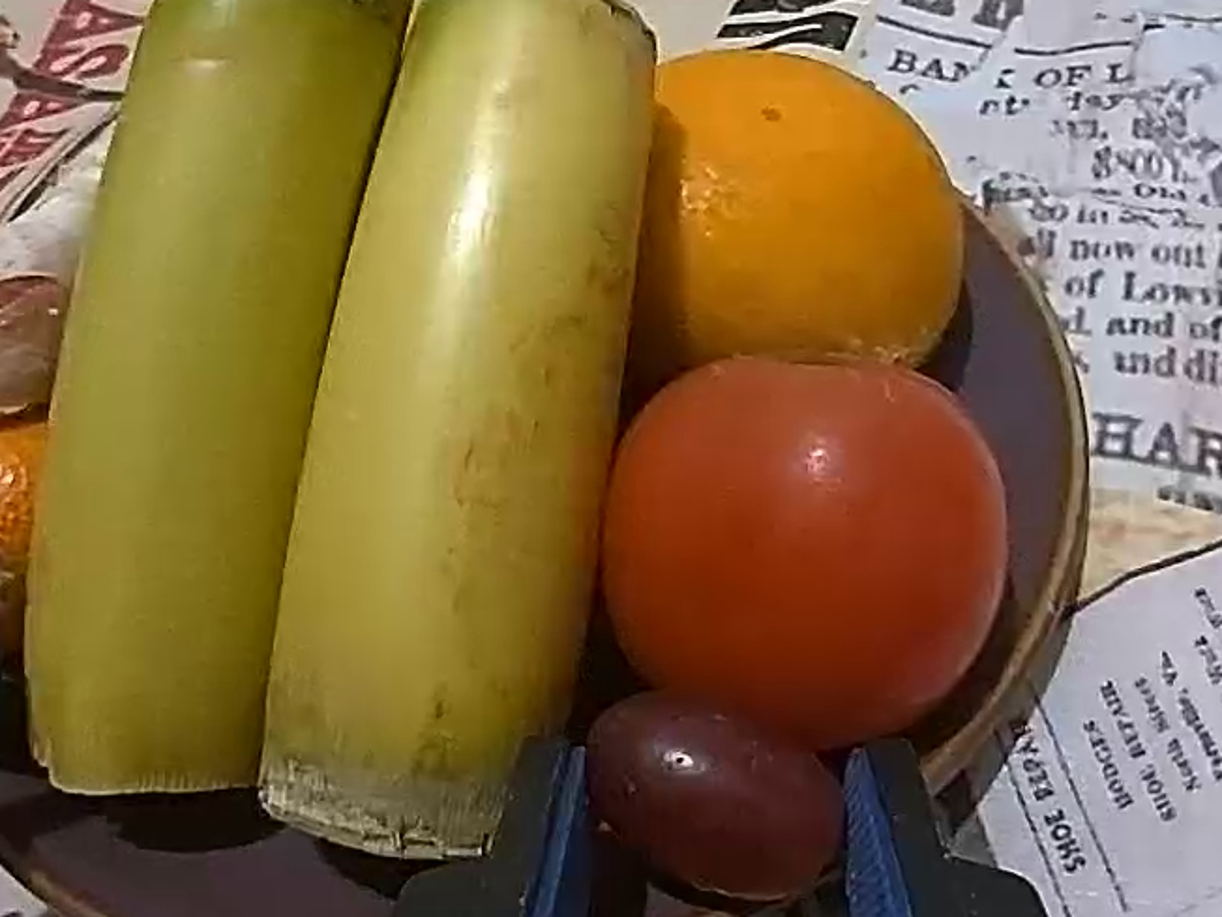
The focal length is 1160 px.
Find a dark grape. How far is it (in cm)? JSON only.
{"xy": [711, 792], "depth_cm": 11.6}
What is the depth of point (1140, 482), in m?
0.168
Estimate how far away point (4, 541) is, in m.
0.136
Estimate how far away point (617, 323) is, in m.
0.133
